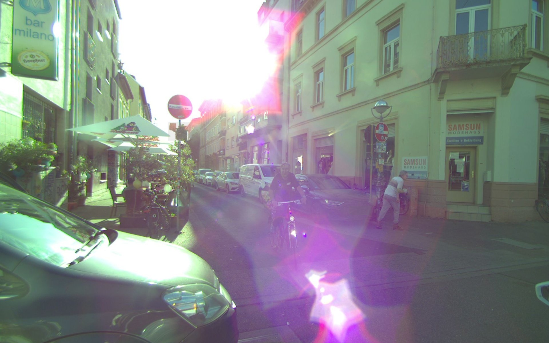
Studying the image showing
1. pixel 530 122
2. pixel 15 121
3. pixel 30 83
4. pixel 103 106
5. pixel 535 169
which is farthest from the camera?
pixel 103 106

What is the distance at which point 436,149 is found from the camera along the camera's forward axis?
9.73m

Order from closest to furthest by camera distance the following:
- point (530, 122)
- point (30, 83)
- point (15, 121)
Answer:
1. point (15, 121)
2. point (30, 83)
3. point (530, 122)

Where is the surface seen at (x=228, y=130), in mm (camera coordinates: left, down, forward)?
(6862, -5857, 39687)

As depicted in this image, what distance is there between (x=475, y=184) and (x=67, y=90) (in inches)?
595

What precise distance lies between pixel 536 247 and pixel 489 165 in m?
3.53

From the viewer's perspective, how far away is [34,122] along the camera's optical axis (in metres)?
8.38

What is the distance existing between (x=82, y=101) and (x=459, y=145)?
15.5 m

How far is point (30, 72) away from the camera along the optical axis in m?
6.23

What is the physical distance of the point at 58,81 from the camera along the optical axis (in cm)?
947

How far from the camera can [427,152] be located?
9.92 meters

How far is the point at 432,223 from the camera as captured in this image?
8362 mm

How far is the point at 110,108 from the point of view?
766 inches

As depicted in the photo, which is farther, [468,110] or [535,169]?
[535,169]

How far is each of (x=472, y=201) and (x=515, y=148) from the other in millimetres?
2099

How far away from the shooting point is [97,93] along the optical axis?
1534 centimetres

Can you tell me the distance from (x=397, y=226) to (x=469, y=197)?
176 inches

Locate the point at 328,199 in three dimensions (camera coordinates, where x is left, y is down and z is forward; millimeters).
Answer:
(-1496, 734, 8164)

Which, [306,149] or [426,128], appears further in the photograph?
[306,149]

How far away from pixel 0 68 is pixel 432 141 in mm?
12030

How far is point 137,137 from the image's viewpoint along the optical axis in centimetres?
1091

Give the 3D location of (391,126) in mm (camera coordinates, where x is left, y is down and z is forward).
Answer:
(-4826, -1905, 11778)
